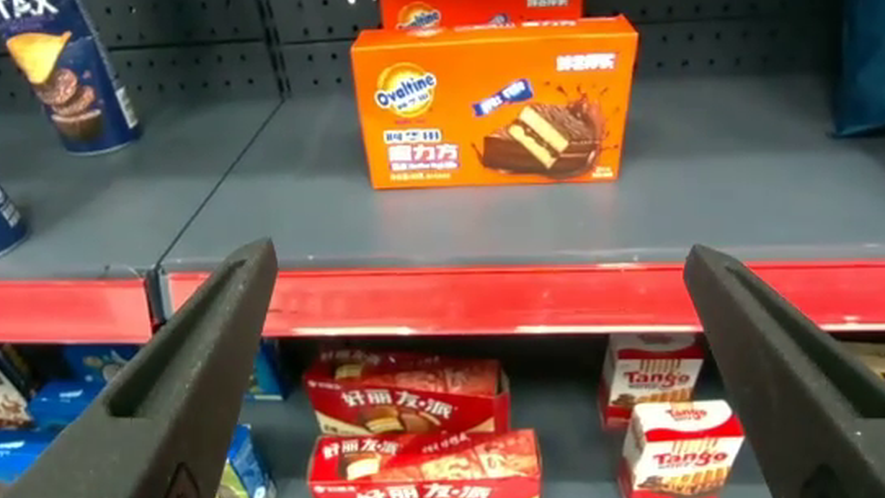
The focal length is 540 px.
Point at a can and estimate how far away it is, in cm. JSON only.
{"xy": [33, 7], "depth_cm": 41.3}
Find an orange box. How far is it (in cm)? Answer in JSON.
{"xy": [493, 102], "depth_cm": 35.0}
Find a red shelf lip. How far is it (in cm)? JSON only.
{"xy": [26, 312], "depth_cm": 35.0}
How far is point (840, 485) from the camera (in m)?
0.074
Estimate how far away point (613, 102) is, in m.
0.344
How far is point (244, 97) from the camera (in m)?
0.569
